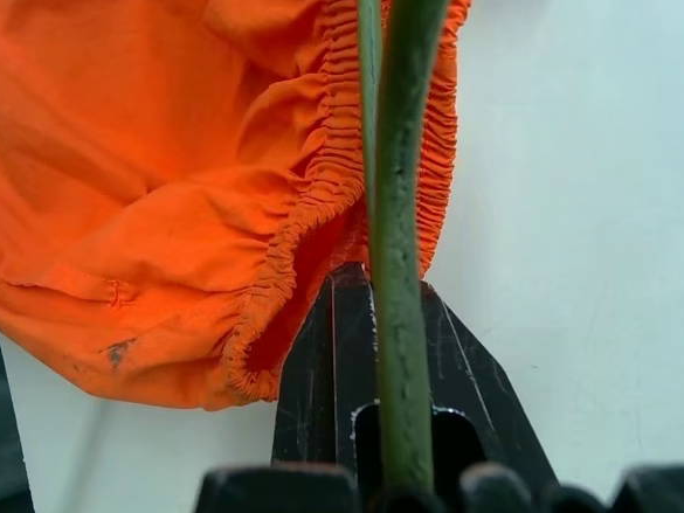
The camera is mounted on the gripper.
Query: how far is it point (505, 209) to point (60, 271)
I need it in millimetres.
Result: 170 millimetres
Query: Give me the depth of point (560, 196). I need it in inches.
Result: 8.1 inches
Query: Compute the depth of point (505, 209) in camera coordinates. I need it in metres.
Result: 0.202 metres
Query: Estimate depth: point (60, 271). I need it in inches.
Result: 5.3 inches
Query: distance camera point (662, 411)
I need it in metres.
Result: 0.203 metres
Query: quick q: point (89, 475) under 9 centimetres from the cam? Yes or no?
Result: No
